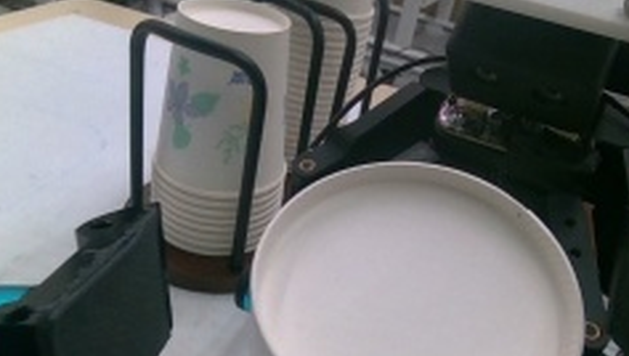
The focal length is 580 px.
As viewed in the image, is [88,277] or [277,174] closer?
[88,277]

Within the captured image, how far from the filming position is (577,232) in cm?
15.7

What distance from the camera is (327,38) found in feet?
1.10

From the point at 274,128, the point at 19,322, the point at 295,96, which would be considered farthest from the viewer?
the point at 295,96

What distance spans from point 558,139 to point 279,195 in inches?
6.95

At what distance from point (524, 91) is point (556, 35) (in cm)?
1.7

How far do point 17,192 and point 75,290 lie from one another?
0.31 m

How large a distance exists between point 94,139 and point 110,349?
364mm

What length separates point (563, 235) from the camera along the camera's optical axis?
0.16 meters

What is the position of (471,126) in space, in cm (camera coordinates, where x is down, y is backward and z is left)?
(-1.6, -17.7, -4.8)

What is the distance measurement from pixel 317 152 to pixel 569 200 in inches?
3.02

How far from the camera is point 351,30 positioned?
33.0cm

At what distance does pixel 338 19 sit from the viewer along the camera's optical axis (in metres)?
0.33

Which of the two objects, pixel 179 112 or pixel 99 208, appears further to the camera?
pixel 99 208

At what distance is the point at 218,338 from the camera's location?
275mm

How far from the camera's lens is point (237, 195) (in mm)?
292

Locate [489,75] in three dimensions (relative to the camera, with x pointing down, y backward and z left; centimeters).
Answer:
(-2.8, -15.9, -4.8)

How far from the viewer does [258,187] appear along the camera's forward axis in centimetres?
29.7

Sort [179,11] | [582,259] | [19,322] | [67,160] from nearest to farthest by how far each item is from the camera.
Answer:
[19,322] < [582,259] < [179,11] < [67,160]

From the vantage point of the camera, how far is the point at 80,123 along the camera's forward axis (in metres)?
0.43

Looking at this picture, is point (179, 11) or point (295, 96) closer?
point (179, 11)

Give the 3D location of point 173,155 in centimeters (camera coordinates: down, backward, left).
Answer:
(-1.1, -28.9, 6.9)

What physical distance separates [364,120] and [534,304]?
0.11m
